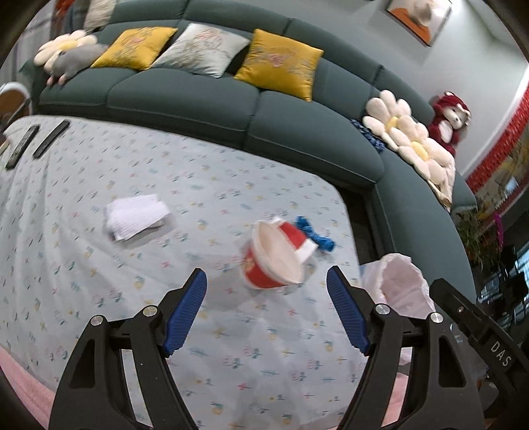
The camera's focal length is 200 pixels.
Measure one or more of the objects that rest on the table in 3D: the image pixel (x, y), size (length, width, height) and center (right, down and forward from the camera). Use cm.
1. red and white paper cup: [275, 256], [11.9, 8.4, 8.6], [2.2, 5.1, 28.5] cm
2. white folded cloth: [126, 217], [10.2, 7.8, 2.1], [-20.1, -0.1, 27.2] cm

